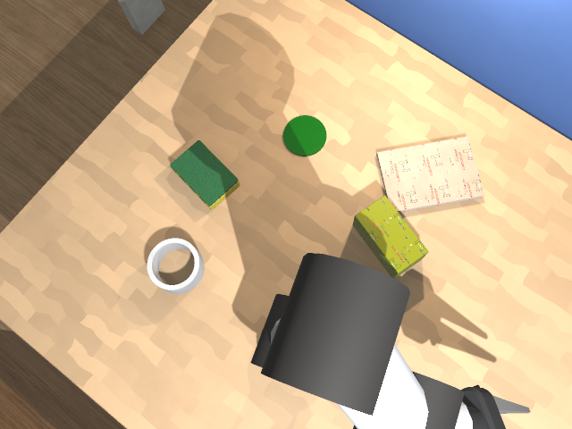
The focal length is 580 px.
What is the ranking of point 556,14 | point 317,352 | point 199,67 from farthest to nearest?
point 199,67
point 556,14
point 317,352

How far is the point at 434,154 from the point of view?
1107 millimetres

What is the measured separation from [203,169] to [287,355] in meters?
0.686

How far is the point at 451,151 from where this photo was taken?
1.106m

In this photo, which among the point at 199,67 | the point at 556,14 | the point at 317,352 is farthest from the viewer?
the point at 199,67

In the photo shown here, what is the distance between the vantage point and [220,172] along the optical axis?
1.101 meters

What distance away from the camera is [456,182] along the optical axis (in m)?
1.089

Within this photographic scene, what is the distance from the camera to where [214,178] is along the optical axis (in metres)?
1.099

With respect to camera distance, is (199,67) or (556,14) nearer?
(556,14)

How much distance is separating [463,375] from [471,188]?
0.340 metres

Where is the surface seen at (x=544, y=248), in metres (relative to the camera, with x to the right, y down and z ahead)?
(0.477, 0.062, 1.063)

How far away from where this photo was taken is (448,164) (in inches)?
43.30

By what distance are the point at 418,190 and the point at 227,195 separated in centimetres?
36.1

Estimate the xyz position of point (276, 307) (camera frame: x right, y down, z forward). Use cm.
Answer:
(-1.4, 13.8, 86.9)

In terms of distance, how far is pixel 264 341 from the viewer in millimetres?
855

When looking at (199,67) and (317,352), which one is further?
(199,67)

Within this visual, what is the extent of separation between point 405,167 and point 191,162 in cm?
40.5

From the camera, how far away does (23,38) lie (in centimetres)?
227.6

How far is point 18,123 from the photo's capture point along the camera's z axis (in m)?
2.178

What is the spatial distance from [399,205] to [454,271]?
156 millimetres

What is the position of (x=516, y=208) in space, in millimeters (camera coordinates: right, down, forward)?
(433, -11, 1086)

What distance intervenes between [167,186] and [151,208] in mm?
53
